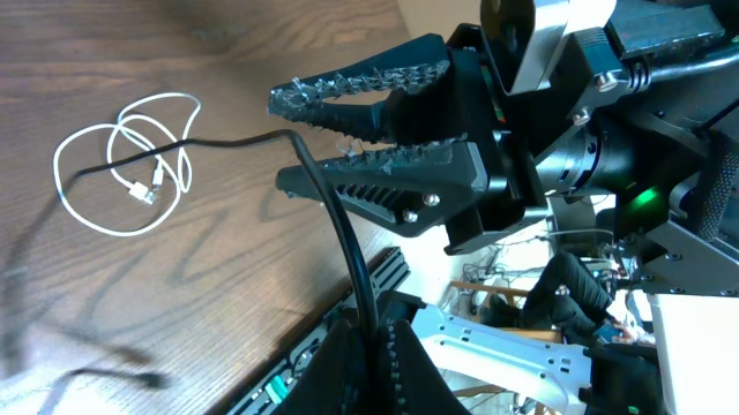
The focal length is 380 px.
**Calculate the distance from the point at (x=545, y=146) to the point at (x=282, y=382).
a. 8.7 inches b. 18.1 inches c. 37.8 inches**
b. 18.1 inches

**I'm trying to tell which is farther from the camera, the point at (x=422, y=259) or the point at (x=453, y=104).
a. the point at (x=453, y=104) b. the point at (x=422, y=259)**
b. the point at (x=422, y=259)

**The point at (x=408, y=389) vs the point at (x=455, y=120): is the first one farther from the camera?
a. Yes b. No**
b. No

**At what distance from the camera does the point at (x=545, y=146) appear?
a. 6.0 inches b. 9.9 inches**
a. 6.0 inches

